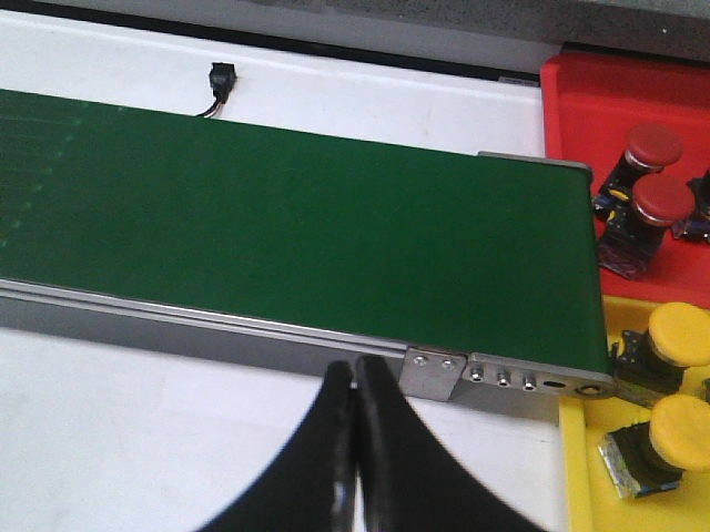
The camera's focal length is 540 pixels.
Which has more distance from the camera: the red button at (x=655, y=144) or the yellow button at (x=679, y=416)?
The red button.

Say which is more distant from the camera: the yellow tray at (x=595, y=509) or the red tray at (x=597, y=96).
The red tray.

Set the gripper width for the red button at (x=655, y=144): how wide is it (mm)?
35 mm.

